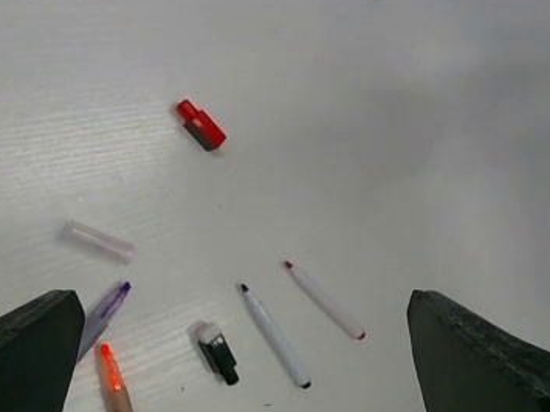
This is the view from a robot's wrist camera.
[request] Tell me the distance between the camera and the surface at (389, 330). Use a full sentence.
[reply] Along the camera's viewing axis, the surface at (389, 330) is 46.8 centimetres out.
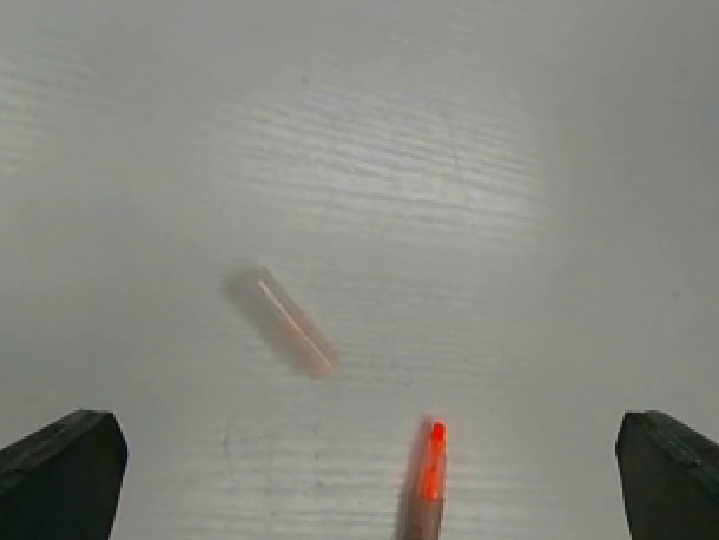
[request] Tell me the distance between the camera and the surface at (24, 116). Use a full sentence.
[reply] Along the camera's viewing axis, the surface at (24, 116) is 26.7 centimetres out.
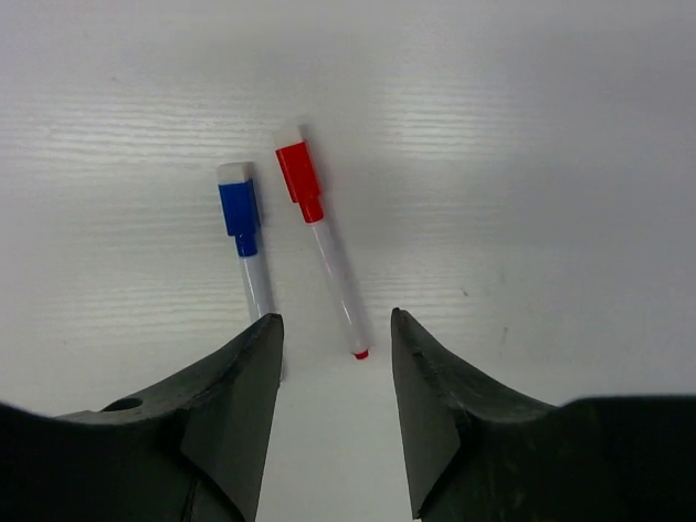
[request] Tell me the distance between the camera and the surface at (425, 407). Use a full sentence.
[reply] Along the camera's viewing axis, the surface at (425, 407) is 8.7 centimetres out.
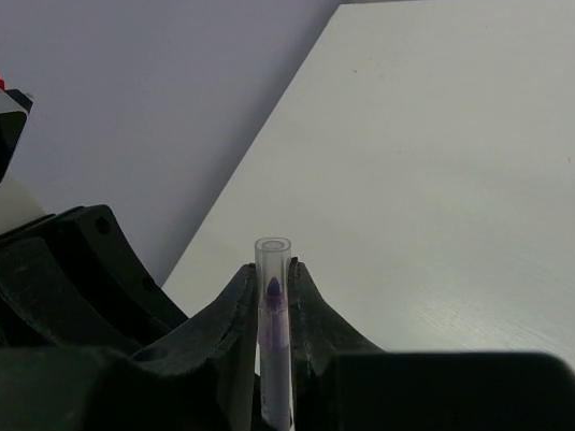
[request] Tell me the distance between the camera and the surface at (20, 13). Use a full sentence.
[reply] Along the camera's viewing axis, the surface at (20, 13) is 50.0 centimetres out.
